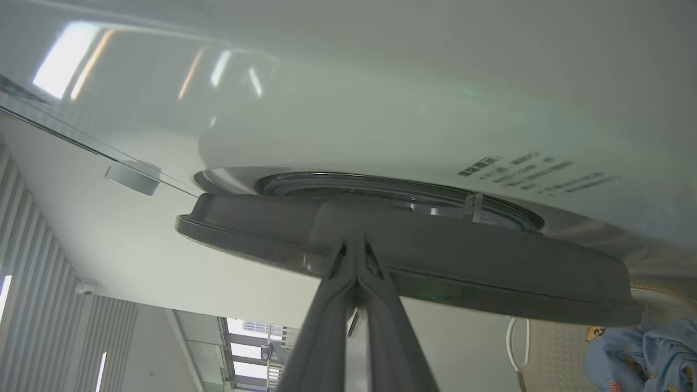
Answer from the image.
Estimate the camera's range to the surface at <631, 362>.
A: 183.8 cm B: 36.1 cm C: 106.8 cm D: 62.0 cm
B
